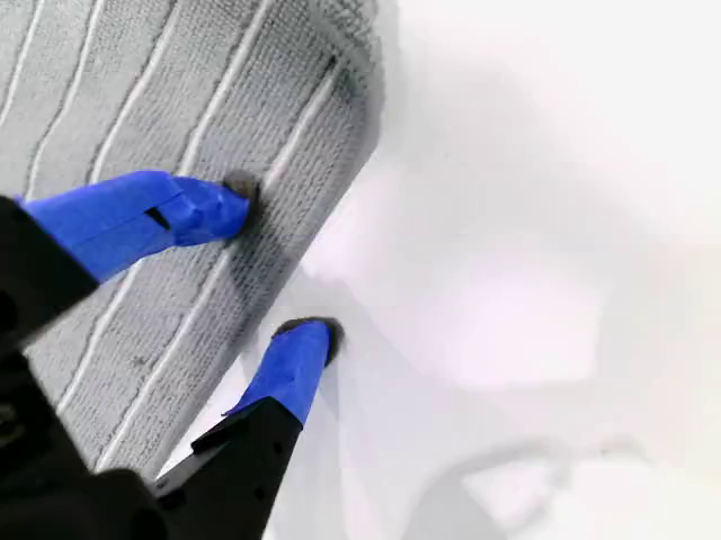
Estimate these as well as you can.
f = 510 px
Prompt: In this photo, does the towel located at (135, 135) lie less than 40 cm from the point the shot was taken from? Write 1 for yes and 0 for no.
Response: 1

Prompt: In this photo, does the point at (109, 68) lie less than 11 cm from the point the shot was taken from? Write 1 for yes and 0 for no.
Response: 0

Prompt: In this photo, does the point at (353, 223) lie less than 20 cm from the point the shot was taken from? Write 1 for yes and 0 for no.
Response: 1

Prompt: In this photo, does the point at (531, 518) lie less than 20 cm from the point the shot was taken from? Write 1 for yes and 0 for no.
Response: 1

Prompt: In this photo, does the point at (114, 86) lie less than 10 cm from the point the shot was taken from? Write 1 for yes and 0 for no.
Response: 0

